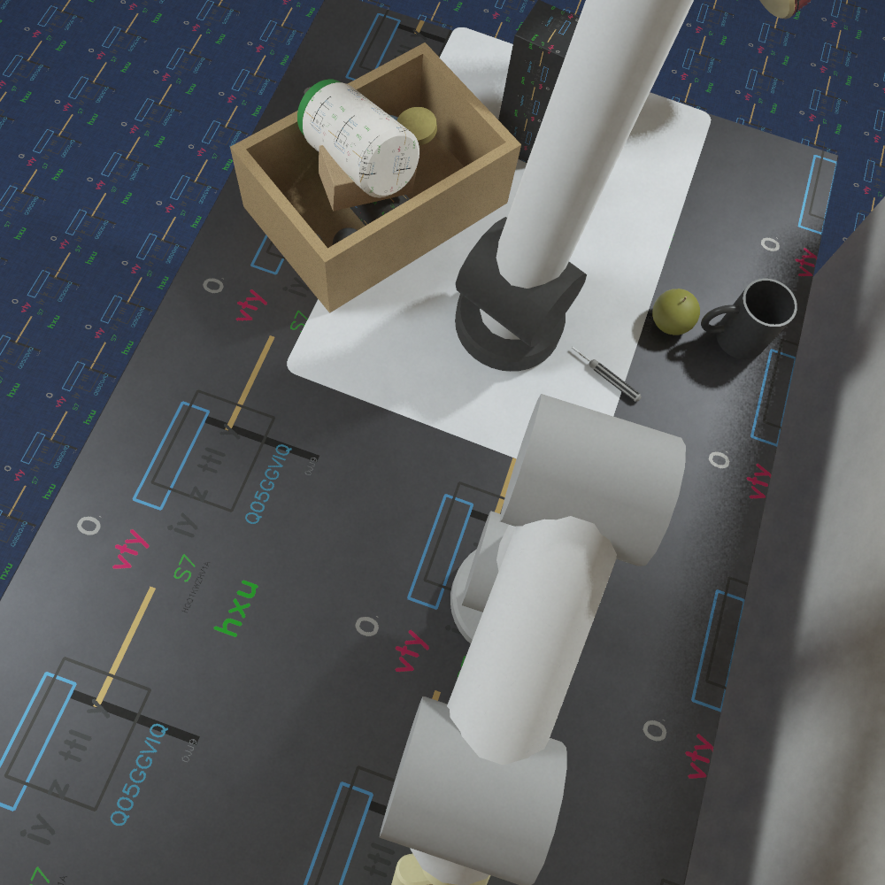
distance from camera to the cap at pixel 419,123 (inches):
44.3
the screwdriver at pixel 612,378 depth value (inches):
43.4
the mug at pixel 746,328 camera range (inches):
42.5
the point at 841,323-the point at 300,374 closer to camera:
point at 300,374
